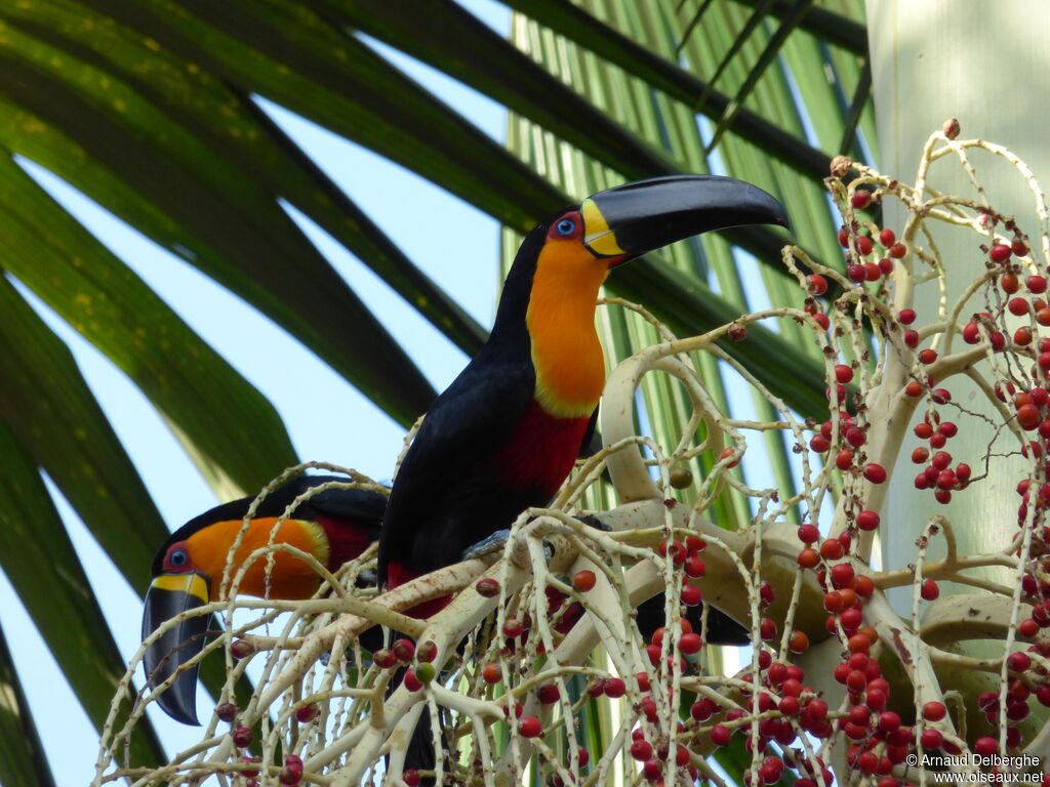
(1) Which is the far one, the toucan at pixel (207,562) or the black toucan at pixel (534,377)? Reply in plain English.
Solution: The toucan is deeper.
